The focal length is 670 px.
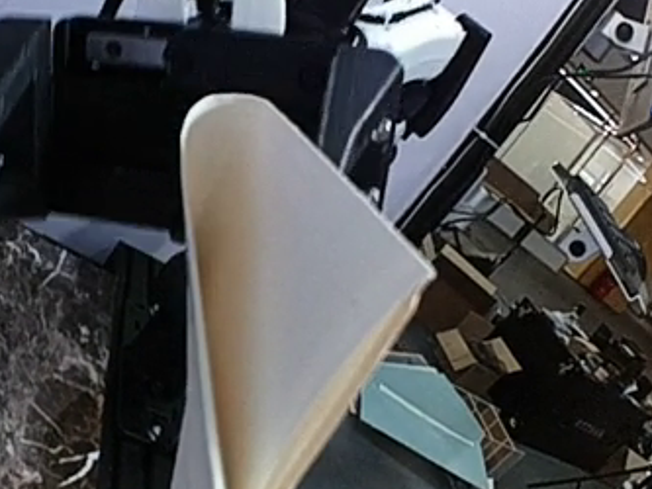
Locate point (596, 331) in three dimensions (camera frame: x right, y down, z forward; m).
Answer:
(1.670, 0.528, 3.904)

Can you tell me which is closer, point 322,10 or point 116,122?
point 116,122

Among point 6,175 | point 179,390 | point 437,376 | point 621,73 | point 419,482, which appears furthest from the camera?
point 437,376

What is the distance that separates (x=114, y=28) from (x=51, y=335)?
42.7 centimetres

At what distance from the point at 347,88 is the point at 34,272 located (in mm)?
536

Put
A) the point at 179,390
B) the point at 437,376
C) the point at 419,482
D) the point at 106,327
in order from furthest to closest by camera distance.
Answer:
the point at 437,376, the point at 419,482, the point at 106,327, the point at 179,390

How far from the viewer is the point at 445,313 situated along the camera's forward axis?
12.656 feet

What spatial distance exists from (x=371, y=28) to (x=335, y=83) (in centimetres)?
26.1

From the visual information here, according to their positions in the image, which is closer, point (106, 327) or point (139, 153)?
point (139, 153)

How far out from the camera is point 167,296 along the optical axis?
1.925 feet

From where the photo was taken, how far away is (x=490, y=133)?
80.0 centimetres

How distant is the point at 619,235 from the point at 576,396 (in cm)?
297.2

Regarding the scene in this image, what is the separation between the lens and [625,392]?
3.53 metres

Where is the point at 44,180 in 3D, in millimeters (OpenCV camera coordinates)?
(-92, -21, 205)

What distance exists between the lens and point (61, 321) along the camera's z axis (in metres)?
0.59

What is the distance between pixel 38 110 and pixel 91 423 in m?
0.39

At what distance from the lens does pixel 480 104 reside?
789mm

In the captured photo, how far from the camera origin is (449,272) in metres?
3.85

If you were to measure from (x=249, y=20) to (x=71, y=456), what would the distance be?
38.8cm

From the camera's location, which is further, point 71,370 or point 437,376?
point 437,376

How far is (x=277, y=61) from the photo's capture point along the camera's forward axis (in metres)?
0.20

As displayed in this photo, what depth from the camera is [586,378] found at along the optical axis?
336.5 cm

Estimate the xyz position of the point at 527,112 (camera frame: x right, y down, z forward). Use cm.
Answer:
(24.9, -15.8, 78.9)
